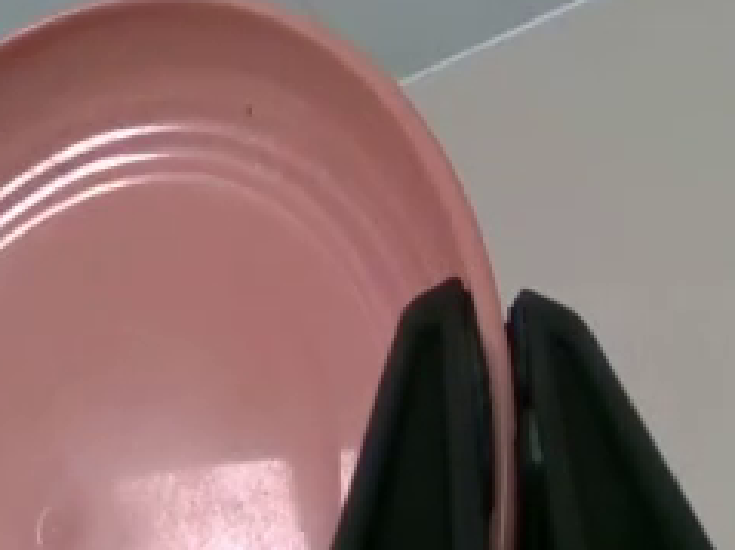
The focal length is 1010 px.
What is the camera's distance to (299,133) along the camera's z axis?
151mm

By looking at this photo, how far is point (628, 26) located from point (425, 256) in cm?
53.1

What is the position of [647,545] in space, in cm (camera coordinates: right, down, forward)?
(2.4, 2.3, 8.3)

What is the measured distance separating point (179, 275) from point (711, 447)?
0.253 meters

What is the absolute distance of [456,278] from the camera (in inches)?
4.54

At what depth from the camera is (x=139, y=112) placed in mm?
171

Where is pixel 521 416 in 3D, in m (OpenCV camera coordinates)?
(0.015, 0.014, 0.099)

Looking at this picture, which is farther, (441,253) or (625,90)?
(625,90)

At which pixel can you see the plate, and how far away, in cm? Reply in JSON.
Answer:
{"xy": [29, 533], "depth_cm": 15.8}

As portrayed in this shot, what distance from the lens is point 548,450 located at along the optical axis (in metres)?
0.091

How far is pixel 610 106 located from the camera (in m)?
0.563

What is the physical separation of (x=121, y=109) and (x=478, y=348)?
0.093 meters

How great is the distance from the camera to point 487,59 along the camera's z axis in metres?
0.707

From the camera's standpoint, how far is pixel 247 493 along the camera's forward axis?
0.141 meters

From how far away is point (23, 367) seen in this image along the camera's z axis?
0.171 m

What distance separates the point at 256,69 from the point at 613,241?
34.6 centimetres

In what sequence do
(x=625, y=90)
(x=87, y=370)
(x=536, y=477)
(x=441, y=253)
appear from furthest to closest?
(x=625, y=90) > (x=87, y=370) > (x=441, y=253) > (x=536, y=477)

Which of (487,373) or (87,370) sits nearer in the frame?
(487,373)
